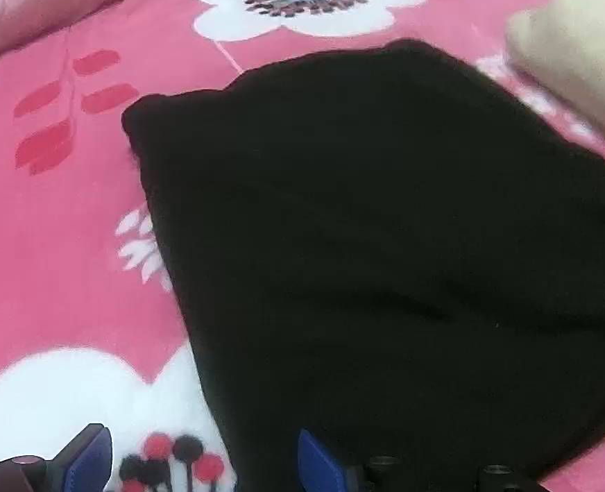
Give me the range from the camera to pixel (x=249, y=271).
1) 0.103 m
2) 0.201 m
2
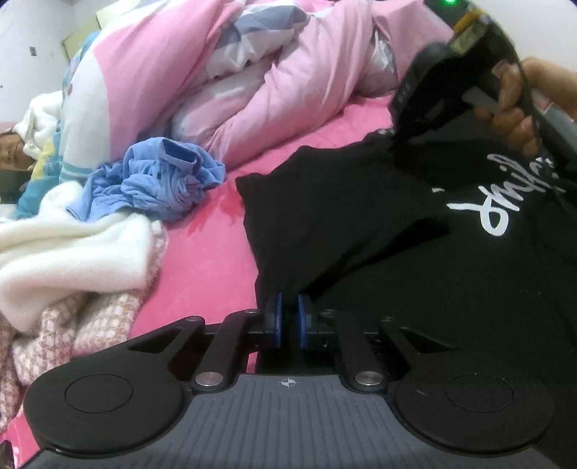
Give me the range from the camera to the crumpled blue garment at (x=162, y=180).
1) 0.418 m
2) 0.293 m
2
